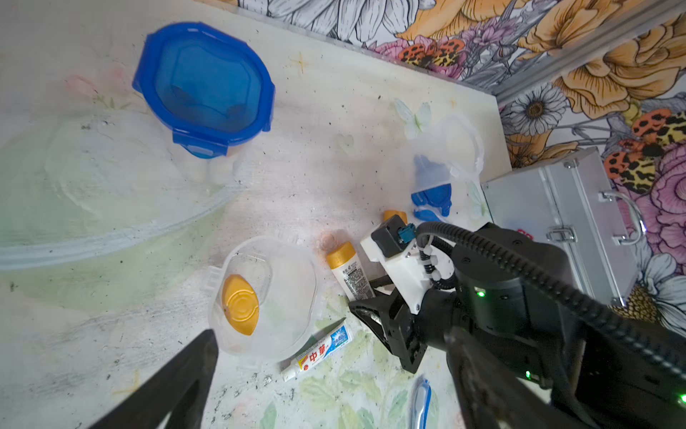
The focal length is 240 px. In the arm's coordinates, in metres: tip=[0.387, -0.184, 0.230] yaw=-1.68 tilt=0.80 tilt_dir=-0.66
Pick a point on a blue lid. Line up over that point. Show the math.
Blue lid: at (201, 79)
Where the gripper would land: (248, 286)
Gap right in the picture ≈ -0.060 m
Gap up in the picture ≈ 0.144 m
Picture right, in the arm's axes = (cos(yaw), sin(yaw)) = (cos(-1.68), sin(-1.68)) = (-0.109, -0.994)
Picture up, in the arm's axes = (-sin(yaw), cos(yaw)) = (0.994, -0.109)
Move = gap right × picture right + gap up × picture up = -0.060 × (-0.109, -0.994) + 0.144 × (0.994, -0.109) = (0.150, 0.044) m
Goal = tip + move = (0.387, -0.184) + (0.150, 0.044) = (0.537, -0.140) m
Distance to move = √(0.150² + 0.044²) = 0.156 m
Lined up already (within 0.02 m)? 0.156 ≥ 0.02, so no
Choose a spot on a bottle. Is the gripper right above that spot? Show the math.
Bottle: at (344, 260)
Where the gripper would land: (248, 286)
Gap right in the picture ≈ 0.115 m
Gap up in the picture ≈ 0.028 m
Picture right, in the arm's axes = (cos(yaw), sin(yaw)) = (cos(-1.68), sin(-1.68)) = (-0.109, -0.994)
Picture up, in the arm's axes = (-sin(yaw), cos(yaw)) = (0.994, -0.109)
Move = gap right × picture right + gap up × picture up = 0.115 × (-0.109, -0.994) + 0.028 × (0.994, -0.109) = (0.015, -0.117) m
Goal = tip + move = (0.387, -0.184) + (0.015, -0.117) = (0.402, -0.301) m
Distance to move = √(0.015² + (-0.117)²) = 0.118 m
Lined up (within 0.02 m)? 0.118 ≥ 0.02, so no
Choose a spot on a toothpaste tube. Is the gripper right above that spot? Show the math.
Toothpaste tube: at (339, 337)
Where the gripper would land: (248, 286)
Gap right in the picture ≈ 0.118 m
Gap up in the picture ≈ -0.067 m
Picture right, in the arm's axes = (cos(yaw), sin(yaw)) = (cos(-1.68), sin(-1.68)) = (-0.109, -0.994)
Picture up, in the arm's axes = (-sin(yaw), cos(yaw)) = (0.994, -0.109)
Move = gap right × picture right + gap up × picture up = 0.118 × (-0.109, -0.994) + (-0.067) × (0.994, -0.109) = (-0.079, -0.110) m
Goal = tip + move = (0.387, -0.184) + (-0.079, -0.110) = (0.308, -0.294) m
Distance to move = √((-0.079)² + (-0.110)²) = 0.135 m
Lined up (within 0.02 m)? 0.135 ≥ 0.02, so no
